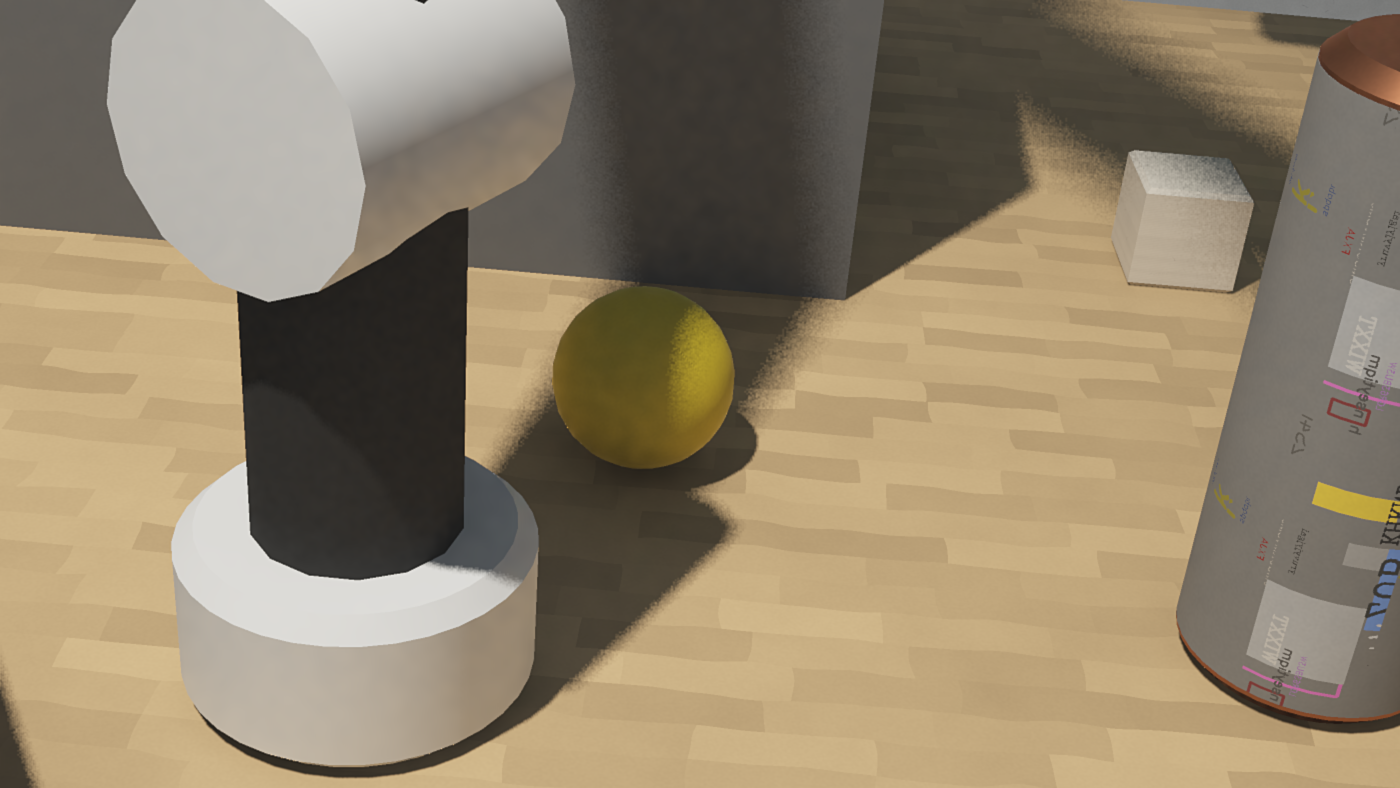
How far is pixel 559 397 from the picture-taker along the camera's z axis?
42.0 cm

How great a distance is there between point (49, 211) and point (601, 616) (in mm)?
234

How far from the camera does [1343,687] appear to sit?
361 millimetres

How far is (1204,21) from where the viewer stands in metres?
0.778

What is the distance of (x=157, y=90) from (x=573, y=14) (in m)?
0.210

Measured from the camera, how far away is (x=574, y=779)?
339 millimetres

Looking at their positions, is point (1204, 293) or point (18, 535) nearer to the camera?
point (18, 535)

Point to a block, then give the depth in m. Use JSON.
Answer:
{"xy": [1181, 221], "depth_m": 0.532}

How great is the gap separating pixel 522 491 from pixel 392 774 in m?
0.099

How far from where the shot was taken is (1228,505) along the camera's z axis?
36.3 cm

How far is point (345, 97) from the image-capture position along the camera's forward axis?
10.50 inches

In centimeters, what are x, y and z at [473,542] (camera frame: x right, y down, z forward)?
(-4.2, 2.8, 34.2)

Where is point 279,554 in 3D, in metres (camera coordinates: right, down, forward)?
(-0.076, 0.029, 0.330)

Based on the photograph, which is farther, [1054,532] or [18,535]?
[1054,532]

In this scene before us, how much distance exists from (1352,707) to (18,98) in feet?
1.228

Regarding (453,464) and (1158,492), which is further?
(1158,492)

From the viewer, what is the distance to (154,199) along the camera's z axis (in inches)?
11.65

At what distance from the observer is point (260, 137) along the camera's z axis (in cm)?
27.8
